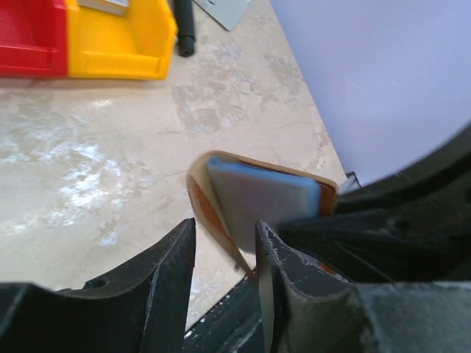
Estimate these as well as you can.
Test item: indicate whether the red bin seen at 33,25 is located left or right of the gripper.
Left
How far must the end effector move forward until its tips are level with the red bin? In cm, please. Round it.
Approx. 24 centimetres
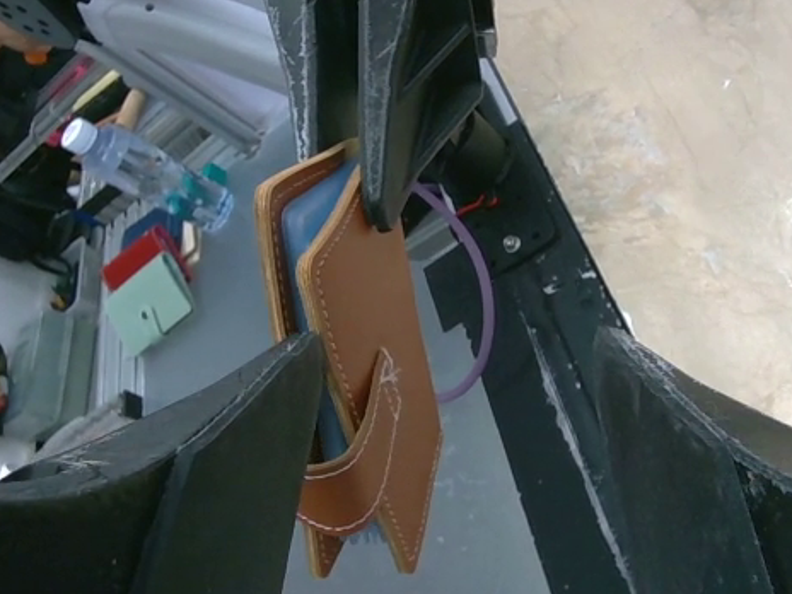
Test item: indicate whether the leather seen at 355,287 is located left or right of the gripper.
Left
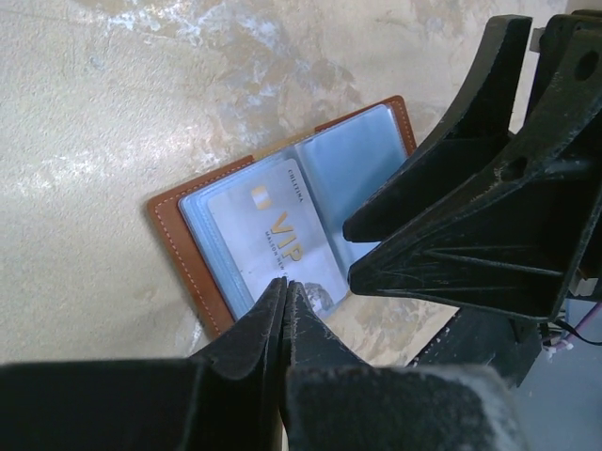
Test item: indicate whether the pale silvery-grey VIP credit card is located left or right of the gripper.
Left
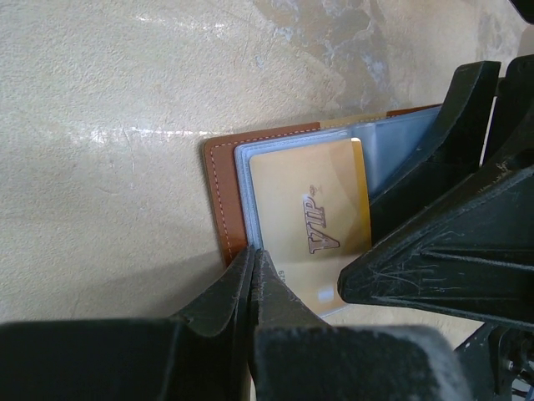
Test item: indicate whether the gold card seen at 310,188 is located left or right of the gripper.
Right
